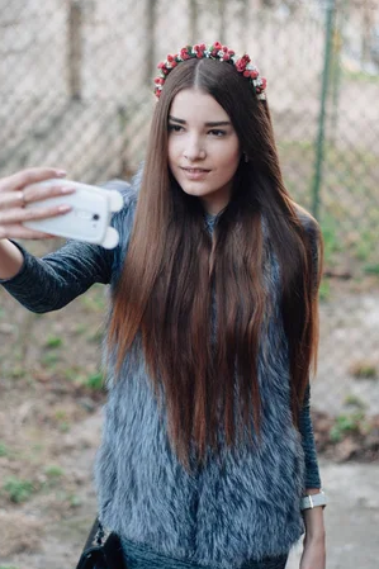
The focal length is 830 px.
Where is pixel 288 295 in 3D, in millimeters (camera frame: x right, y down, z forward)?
(201, 23, 1688)

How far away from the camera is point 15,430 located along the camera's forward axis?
3909 mm

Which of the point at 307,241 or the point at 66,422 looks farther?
the point at 66,422

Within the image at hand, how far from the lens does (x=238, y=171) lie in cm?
173

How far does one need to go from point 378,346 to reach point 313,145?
2510 mm

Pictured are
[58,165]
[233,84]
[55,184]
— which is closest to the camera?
[55,184]

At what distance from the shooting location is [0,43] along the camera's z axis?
16.3ft

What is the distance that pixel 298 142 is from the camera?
283 inches

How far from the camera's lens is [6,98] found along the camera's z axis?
5.07 meters

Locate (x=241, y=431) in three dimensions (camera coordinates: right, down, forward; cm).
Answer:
(10, 30, 166)

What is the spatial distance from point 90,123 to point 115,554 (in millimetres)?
4330

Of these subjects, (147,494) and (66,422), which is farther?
(66,422)

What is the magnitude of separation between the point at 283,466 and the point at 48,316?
3521mm

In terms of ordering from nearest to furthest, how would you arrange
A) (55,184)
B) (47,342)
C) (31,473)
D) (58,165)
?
1. (55,184)
2. (31,473)
3. (47,342)
4. (58,165)

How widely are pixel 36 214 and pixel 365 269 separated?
5.22 meters

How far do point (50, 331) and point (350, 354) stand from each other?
180 cm

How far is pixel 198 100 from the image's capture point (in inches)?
62.6

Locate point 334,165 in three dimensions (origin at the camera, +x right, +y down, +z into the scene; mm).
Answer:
(1397, -1151, 8064)

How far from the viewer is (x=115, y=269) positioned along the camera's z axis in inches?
66.1

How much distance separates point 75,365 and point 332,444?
148 centimetres

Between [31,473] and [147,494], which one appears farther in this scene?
[31,473]

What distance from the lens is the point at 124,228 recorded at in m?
1.68

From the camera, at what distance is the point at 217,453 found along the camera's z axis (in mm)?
1651
